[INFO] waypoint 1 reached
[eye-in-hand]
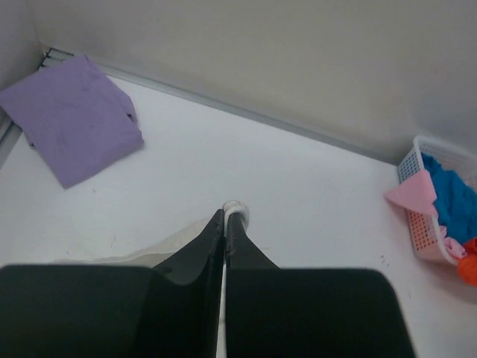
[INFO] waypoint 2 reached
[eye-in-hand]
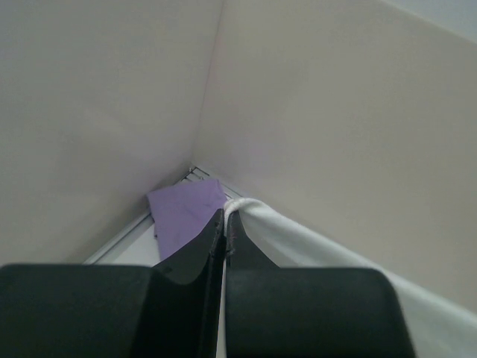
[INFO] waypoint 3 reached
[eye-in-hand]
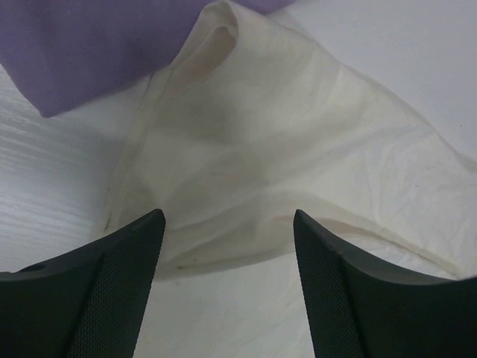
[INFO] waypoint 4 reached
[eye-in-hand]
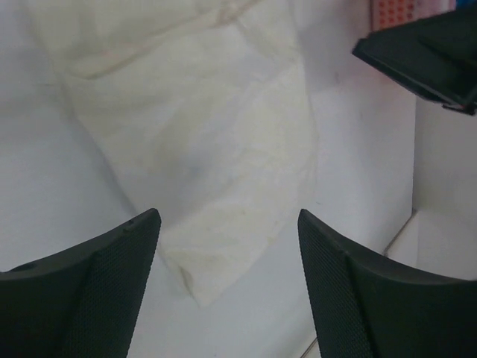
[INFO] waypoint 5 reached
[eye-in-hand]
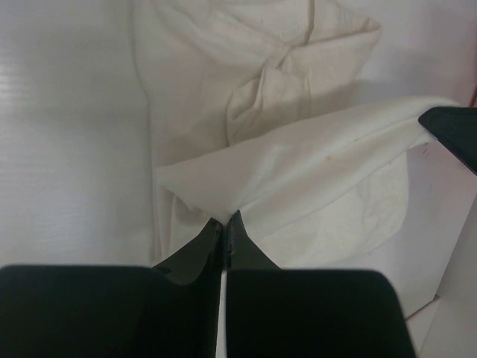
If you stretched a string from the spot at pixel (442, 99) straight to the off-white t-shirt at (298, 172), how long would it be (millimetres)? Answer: about 130mm
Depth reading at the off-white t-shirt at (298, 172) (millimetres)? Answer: about 171mm
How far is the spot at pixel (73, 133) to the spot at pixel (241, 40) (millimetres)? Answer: about 125mm
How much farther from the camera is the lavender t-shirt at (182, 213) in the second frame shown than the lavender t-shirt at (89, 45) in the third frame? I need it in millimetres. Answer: 590mm
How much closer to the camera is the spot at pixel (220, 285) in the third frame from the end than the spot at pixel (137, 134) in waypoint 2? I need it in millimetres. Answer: 356mm
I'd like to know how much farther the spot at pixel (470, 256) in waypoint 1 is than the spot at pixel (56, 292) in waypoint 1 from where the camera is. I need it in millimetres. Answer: about 575mm
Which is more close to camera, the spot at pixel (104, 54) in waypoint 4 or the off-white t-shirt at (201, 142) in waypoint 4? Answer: the spot at pixel (104, 54) in waypoint 4
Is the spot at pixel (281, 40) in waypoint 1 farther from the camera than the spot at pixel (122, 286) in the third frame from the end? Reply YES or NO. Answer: YES
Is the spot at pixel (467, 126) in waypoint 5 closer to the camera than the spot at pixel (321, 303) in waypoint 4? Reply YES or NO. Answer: NO
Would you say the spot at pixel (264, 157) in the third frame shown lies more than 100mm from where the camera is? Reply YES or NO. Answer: YES
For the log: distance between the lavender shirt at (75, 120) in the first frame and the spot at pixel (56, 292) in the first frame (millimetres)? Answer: about 604mm
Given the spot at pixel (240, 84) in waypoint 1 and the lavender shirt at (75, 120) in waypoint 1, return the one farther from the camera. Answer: the spot at pixel (240, 84) in waypoint 1
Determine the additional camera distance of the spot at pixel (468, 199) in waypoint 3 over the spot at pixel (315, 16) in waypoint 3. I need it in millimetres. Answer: about 127mm
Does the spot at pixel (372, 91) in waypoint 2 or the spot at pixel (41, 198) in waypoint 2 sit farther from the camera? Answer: the spot at pixel (372, 91) in waypoint 2
